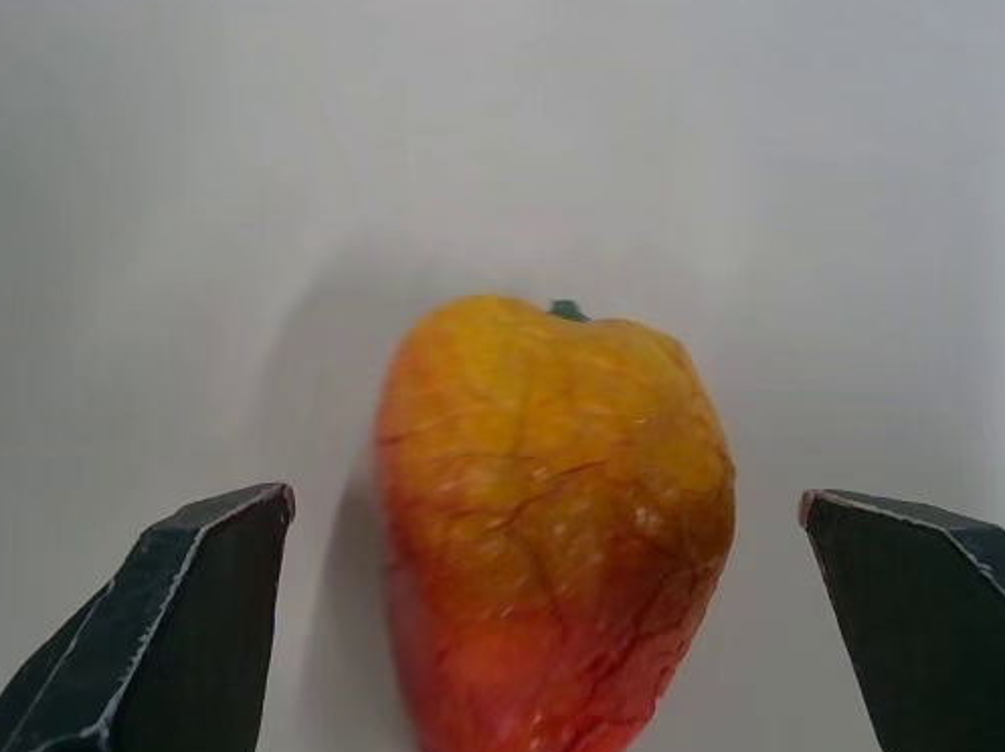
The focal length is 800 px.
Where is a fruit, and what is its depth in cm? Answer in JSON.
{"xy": [551, 538], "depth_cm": 9.5}
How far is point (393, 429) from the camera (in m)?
0.10
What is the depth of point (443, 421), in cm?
10.0
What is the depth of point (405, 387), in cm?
10.6
